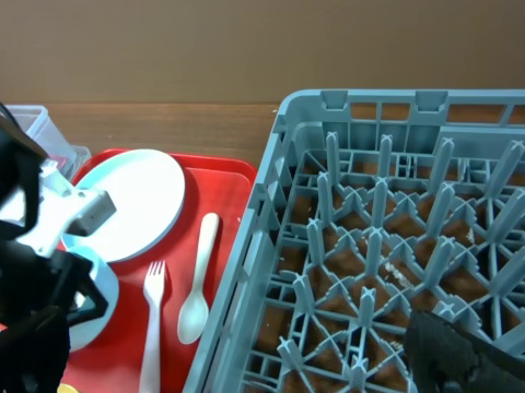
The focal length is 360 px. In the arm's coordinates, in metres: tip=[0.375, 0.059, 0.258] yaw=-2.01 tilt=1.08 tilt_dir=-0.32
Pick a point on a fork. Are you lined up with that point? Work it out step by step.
Fork: at (154, 284)
Where the gripper would land if lowered vertically: below the image
Gap right in the image ≈ -0.158 m
Gap up in the image ≈ 0.130 m
Image right, in the arm's axes = (cos(yaw), sin(yaw)) = (cos(-2.01), sin(-2.01)) = (-0.425, -0.905)
Image up, in the arm's axes = (-sin(yaw), cos(yaw)) = (0.905, -0.425)
Move = gap right × image right + gap up × image up = -0.158 × (-0.425, -0.905) + 0.130 × (0.905, -0.425) = (0.185, 0.088) m
Goal = tip + move = (0.375, 0.059) + (0.185, 0.088) = (0.560, 0.147) m
Length of the move = √(0.185² + 0.088²) = 0.205 m
Lined up (within 0.02 m)? 0.205 ≥ 0.02, so no
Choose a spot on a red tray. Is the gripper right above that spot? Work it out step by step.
Red tray: at (103, 369)
Where the gripper would land if lowered vertically: below the image
Gap right in the image ≈ -0.209 m
Gap up in the image ≈ 0.044 m
Image right, in the arm's axes = (cos(yaw), sin(yaw)) = (cos(-2.01), sin(-2.01)) = (-0.425, -0.905)
Image up, in the arm's axes = (-sin(yaw), cos(yaw)) = (0.905, -0.425)
Move = gap right × image right + gap up × image up = -0.209 × (-0.425, -0.905) + 0.044 × (0.905, -0.425) = (0.129, 0.170) m
Goal = tip + move = (0.375, 0.059) + (0.129, 0.170) = (0.504, 0.229) m
Length of the move = √(0.129² + 0.170²) = 0.213 m
Lined up (within 0.02 m)? 0.213 ≥ 0.02, so no
